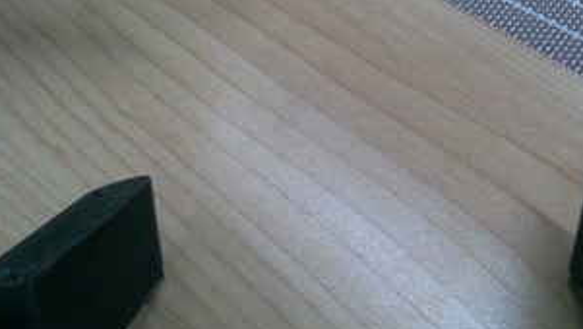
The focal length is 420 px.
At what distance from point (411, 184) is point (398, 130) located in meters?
0.016

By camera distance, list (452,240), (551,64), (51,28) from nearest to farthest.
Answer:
(452,240) → (551,64) → (51,28)

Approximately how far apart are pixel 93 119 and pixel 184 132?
0.085 feet

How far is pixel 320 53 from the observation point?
123mm

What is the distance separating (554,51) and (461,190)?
5.6cm

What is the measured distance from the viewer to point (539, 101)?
11.0 centimetres

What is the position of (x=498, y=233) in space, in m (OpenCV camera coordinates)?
(0.049, 0.016, 0.095)

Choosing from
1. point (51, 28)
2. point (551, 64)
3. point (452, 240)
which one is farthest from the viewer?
point (51, 28)

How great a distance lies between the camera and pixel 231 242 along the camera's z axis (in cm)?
9.9

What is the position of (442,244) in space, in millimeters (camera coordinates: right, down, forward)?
(35, 19, 95)

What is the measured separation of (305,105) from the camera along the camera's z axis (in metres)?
0.115

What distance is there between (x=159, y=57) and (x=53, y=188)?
0.046m

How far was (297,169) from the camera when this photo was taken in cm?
10.7

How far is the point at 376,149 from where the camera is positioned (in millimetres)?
108

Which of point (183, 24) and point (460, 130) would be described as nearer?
point (460, 130)

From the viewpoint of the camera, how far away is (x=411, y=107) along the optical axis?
11.2 centimetres

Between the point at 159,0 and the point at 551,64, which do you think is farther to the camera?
the point at 159,0

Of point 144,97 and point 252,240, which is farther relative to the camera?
point 144,97

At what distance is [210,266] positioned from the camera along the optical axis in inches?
3.84

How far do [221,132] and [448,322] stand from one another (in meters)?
0.072

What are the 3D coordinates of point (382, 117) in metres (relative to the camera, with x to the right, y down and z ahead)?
(0.025, -0.013, 0.112)

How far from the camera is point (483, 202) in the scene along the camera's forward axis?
0.324ft

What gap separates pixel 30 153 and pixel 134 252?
0.060 metres
